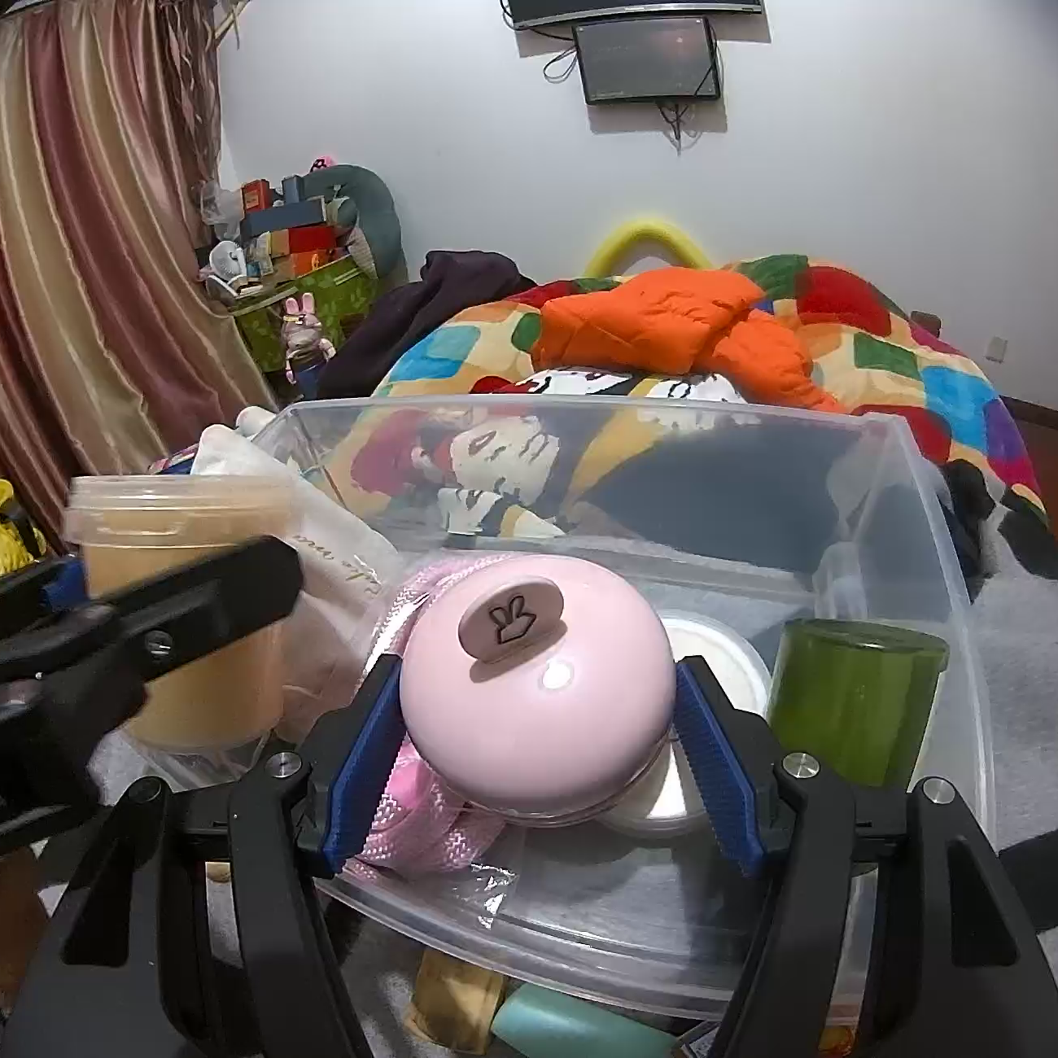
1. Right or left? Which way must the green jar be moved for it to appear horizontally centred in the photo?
left
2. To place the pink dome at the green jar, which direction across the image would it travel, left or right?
right
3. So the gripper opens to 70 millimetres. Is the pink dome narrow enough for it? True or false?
true
